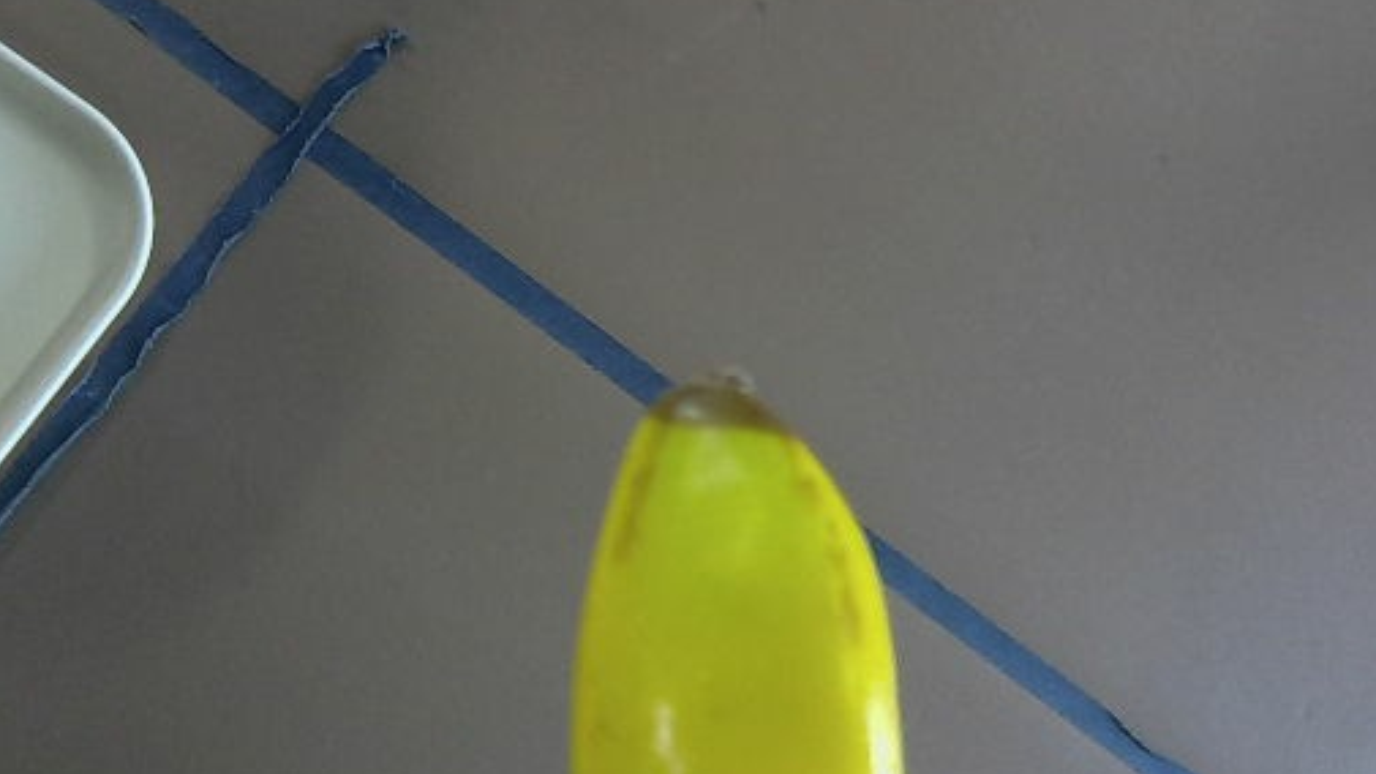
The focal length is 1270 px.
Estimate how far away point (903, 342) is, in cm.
37.4
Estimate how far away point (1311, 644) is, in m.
0.404
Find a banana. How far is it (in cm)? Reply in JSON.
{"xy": [737, 739], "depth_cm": 13.6}
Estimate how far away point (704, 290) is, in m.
0.358
